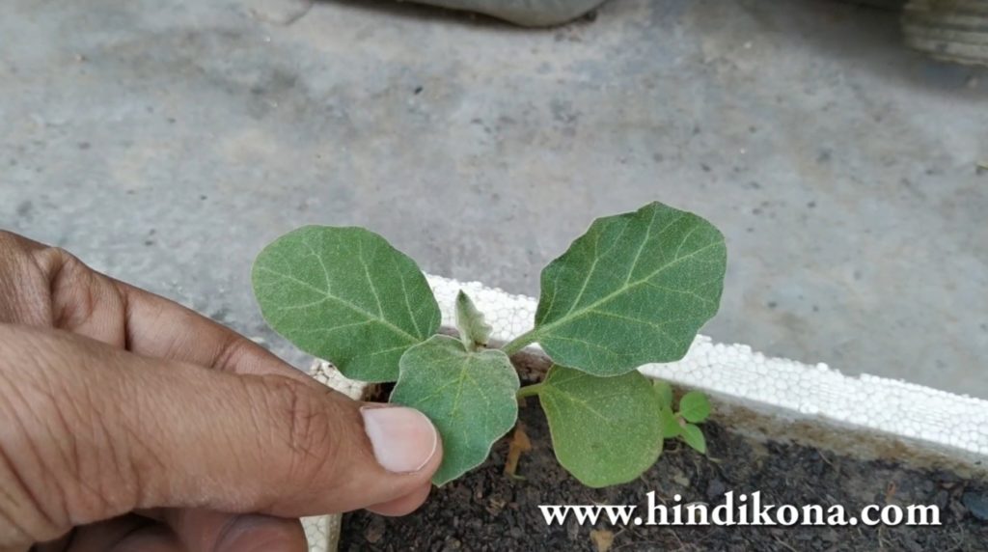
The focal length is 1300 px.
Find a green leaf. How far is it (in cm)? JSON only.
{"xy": [629, 291], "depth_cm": 24.4}
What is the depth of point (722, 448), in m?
0.30
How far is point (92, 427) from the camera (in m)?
0.21
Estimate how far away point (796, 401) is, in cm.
28.6
